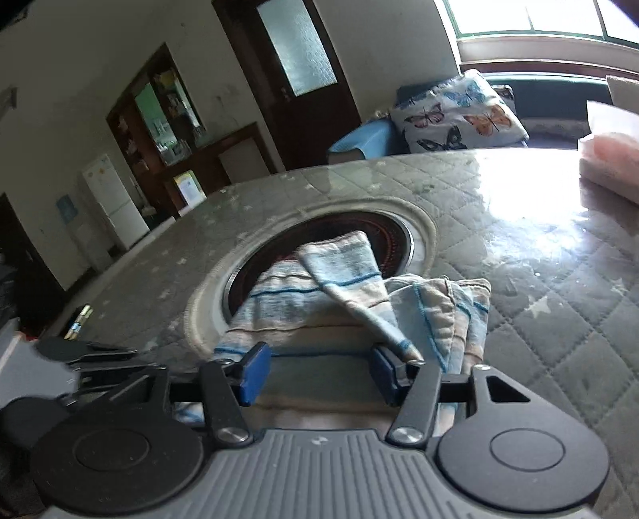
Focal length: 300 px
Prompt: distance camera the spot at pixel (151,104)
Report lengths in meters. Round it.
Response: Around 3.24 m.

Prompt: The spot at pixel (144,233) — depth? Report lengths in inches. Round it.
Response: About 155 in from the camera.

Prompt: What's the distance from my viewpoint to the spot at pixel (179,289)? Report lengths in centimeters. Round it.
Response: It's 42 cm away.

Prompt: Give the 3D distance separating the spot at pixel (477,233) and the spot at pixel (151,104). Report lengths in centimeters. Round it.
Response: approx 464 cm

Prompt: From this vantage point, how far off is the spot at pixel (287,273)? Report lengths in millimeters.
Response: It's about 269 mm away.

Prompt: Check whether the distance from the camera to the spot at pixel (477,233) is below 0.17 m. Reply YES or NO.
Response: NO

